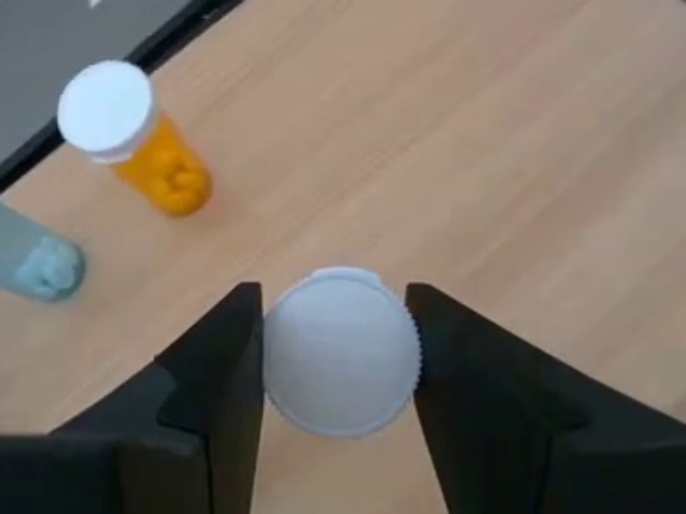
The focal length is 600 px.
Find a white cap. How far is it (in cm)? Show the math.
Pixel: (340, 329)
Edges: (342, 268), (342, 435)
Size in the image = 435 - 268 = 167 px
Actual size ≈ 2.5 cm
Distance = focal length · actual size / size in the image = 600 · 2.5 / 167 = 9.0 cm
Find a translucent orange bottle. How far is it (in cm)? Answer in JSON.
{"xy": [114, 123], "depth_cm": 15.2}
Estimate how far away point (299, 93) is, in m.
0.215
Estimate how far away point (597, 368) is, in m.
0.170
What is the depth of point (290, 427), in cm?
18.0
